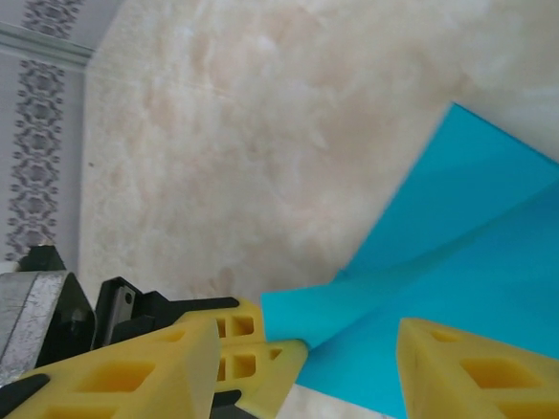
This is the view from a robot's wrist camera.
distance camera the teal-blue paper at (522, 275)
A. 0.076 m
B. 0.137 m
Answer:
B.
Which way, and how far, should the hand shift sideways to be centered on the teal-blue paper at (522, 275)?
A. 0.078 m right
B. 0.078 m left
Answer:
A.
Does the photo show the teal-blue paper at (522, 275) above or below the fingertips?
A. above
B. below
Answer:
A.
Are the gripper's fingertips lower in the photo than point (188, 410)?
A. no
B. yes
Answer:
A.
